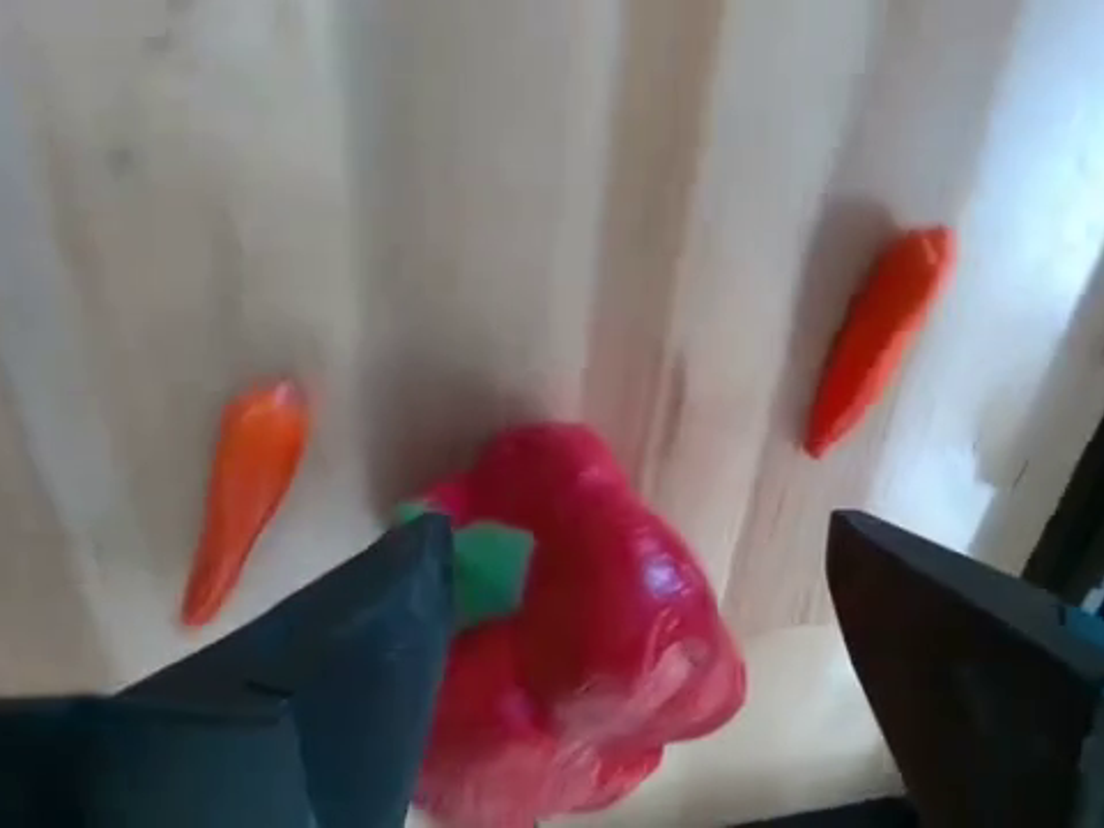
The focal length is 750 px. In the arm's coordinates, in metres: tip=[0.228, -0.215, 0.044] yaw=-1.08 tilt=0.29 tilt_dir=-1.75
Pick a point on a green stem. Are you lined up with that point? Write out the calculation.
Green stem: at (491, 557)
Going straight down, the gripper lands at: (634, 494)
Gap right in the picture ≈ -0.023 m
Gap up in the picture ≈ -0.011 m
Picture right, in the arm's axes = (cos(yaw), sin(yaw)) = (cos(-1.08), sin(-1.08)) = (0.471, -0.882)
Picture up, in the arm's axes = (-sin(yaw), cos(yaw)) = (0.882, 0.471)
Move = gap right × picture right + gap up × picture up = -0.023 × (0.471, -0.882) + (-0.011) × (0.882, 0.471) = (-0.021, 0.015) m
Target = tip + move = (0.228, -0.215) + (-0.021, 0.015) = (0.207, -0.200) m
Length of the move = √((-0.021)² + 0.015²) = 0.026 m
Lined up (within 0.02 m)? 0.026 ≥ 0.02, so no
